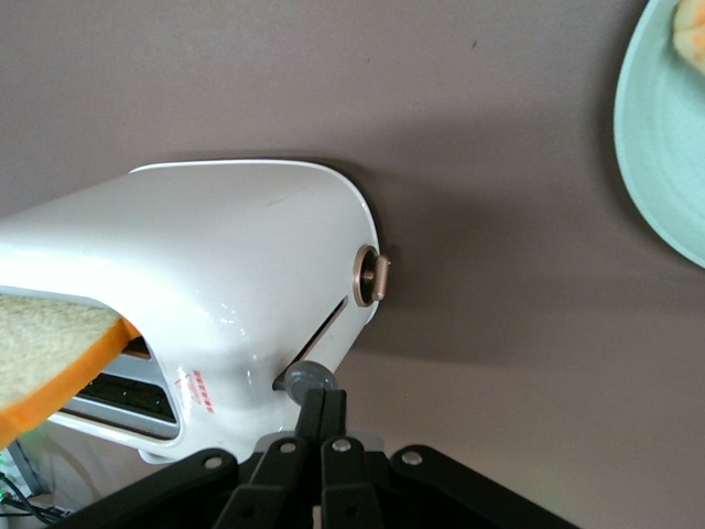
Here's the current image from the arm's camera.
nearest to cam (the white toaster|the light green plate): The white toaster
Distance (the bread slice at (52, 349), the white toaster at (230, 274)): 95 mm
